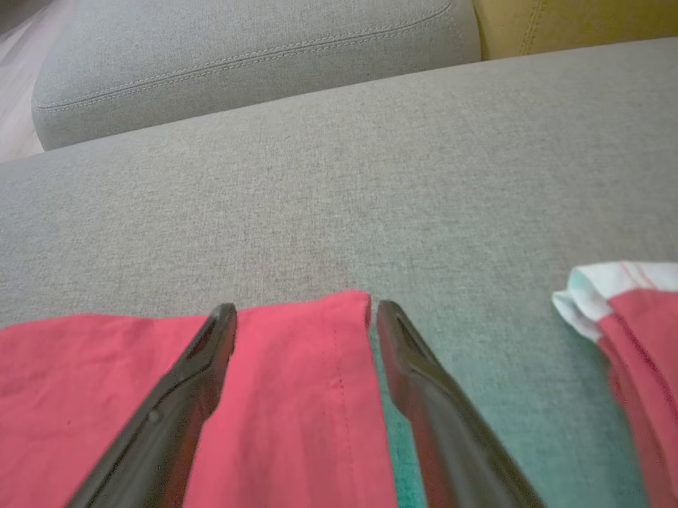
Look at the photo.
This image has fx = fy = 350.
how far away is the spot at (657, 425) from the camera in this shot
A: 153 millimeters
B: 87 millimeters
B: 87 millimeters
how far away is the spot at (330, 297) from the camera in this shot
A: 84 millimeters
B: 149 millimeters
B: 149 millimeters
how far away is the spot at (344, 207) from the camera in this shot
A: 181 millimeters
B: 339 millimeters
A: 181 millimeters
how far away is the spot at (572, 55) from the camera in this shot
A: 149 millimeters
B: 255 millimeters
B: 255 millimeters
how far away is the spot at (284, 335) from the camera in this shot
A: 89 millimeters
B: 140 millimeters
B: 140 millimeters
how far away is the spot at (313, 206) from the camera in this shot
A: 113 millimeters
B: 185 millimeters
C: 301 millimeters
B: 185 millimeters
